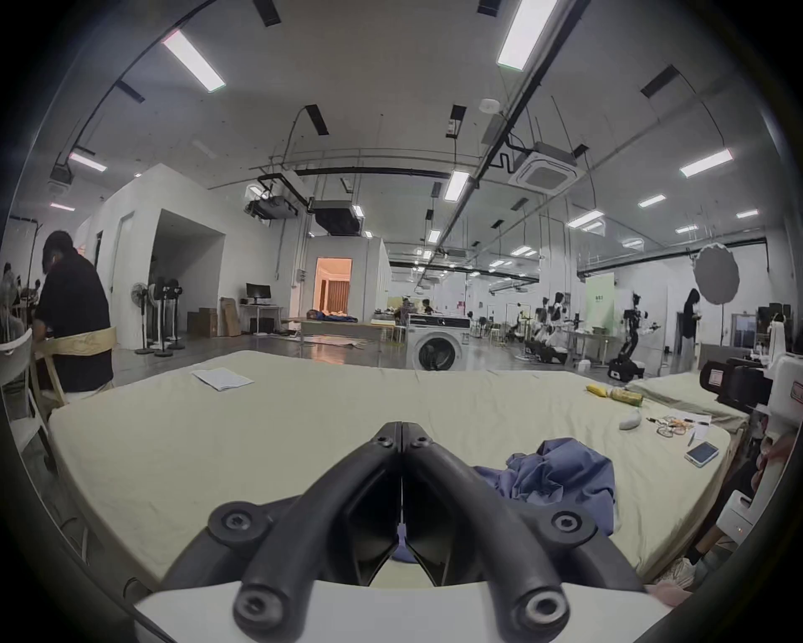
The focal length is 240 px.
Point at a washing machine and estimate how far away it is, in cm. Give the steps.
Location: (436, 340)
Opposite edges: (406, 341), (467, 345)
Apparent size = √((467 - 406)² + (345 - 341)²) = 61 px
Physical size ≈ 58.3 cm
Depth = focal length × physical size / apparent size = 240 × 58.3 / 61 = 229.4 cm
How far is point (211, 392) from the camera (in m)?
0.543
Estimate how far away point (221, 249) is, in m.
4.173
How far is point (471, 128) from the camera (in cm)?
422.6
